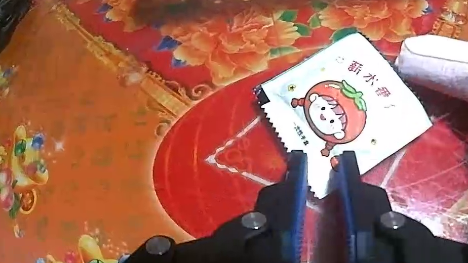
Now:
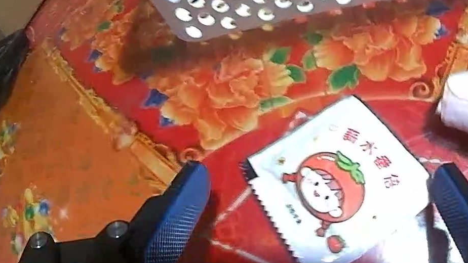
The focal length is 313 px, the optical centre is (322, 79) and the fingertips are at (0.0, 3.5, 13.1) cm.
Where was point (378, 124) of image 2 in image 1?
[380, 58]
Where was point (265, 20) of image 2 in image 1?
out of view
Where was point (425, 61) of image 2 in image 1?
[414, 30]
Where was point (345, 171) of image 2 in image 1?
[349, 98]
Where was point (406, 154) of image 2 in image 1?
[404, 87]
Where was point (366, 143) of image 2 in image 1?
[369, 75]
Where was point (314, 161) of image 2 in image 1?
[322, 88]
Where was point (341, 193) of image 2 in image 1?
[344, 118]
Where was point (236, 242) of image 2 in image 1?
[242, 165]
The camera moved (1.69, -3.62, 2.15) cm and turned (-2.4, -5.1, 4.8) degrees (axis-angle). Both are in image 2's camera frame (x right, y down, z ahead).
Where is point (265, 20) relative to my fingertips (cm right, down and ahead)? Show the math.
Same point in image 1: out of view, so can't triangulate
Depth by eye ≈ 18.1 cm
Right of the camera = (x - centre x) * depth / focal length = (265 - 322) * 18.1 / 313 = -3.3 cm
Down from the camera = (y - centre y) * depth / focal length = (20 - 79) * 18.1 / 313 = -3.4 cm
From the fingertips = (right, down, depth) - fingertips = (-3.3, -3.4, 18.1) - (0.0, 3.5, 13.1) = (-3.3, -6.9, 5.0) cm
Between the fingers? no
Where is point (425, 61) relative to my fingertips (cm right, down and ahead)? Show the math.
Same point in image 1: (414, 30)
Lens distortion: small
With the camera's turn undone = (414, 30) rotated by (2.4, 5.1, -4.8) degrees = (441, 6)
Shift in y = 6 - 61 = -55 px
Pixels from centre = 6 - 79 = -73 px
Depth = (focal length * move down - pixels from centre * move ahead) / shift = (313 * (-3.62) - (-73) * 2.15) / (-55) = (-1133.06 - (-156.95)) / (-55) = -976.11 / (-55) = 17.7 cm
Right of the camera ≈ 6.1 cm
Down from the camera ≈ -1.1 cm
From the fingertips = (right, down, depth) - fingertips = (6.1, -1.1, 17.7) - (0.0, 3.5, 13.1) = (6.1, -4.6, 4.6) cm
Between the fingers? no
